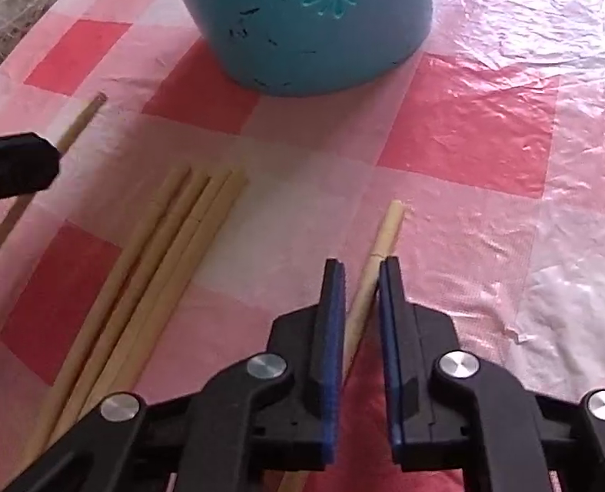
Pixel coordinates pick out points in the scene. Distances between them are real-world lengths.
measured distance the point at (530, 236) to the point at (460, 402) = 69 millimetres
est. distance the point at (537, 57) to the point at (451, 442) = 146 millimetres
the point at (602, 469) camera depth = 54 millimetres
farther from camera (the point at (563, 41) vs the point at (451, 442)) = the point at (563, 41)
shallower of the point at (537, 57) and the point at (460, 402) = the point at (460, 402)
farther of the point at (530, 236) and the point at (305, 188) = the point at (305, 188)
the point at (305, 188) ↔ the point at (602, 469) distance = 120 millimetres
